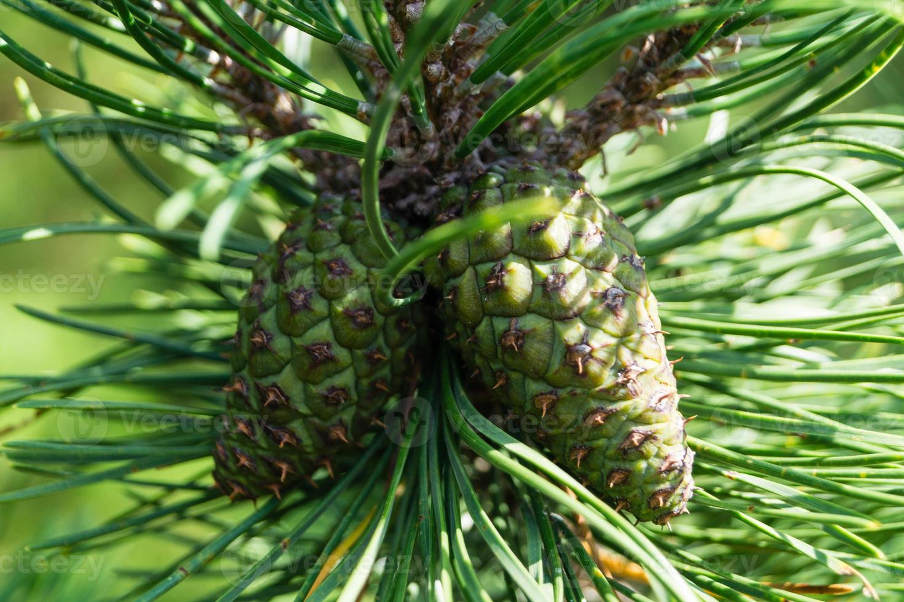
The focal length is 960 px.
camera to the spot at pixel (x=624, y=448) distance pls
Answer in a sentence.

From the viewpoint of this photo, the spot at pixel (x=624, y=448) is 126 millimeters away.

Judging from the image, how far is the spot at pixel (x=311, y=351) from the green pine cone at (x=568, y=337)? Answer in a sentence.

The green pine cone at (x=568, y=337) lies at a distance from the spot at pixel (x=311, y=351) of about 37 millimeters.

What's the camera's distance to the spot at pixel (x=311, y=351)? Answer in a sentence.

Relative to the camera, the spot at pixel (x=311, y=351) sits at a depth of 136 millimeters.

